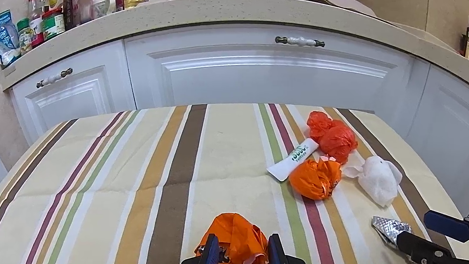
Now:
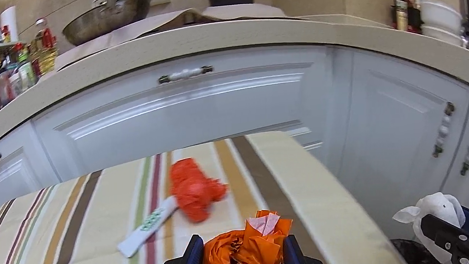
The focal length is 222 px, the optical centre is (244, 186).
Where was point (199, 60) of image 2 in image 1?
[310, 33]
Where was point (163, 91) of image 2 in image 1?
[273, 50]
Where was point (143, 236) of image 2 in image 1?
[292, 165]
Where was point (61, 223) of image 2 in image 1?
[163, 142]
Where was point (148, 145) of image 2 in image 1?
[248, 94]
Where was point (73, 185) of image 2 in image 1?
[170, 112]
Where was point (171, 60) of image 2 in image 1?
[288, 25]
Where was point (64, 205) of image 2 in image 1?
[163, 128]
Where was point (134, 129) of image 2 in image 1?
[236, 76]
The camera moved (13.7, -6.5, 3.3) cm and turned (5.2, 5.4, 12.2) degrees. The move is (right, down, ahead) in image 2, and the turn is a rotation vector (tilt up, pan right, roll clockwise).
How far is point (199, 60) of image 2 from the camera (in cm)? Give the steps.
Match in image 1: (310, 33)
Lens distortion: too large to triangulate
Estimated depth ~ 40.9 cm
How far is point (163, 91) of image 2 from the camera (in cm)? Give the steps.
Match in image 1: (273, 50)
Lens distortion: too large to triangulate
Estimated depth ~ 42.5 cm
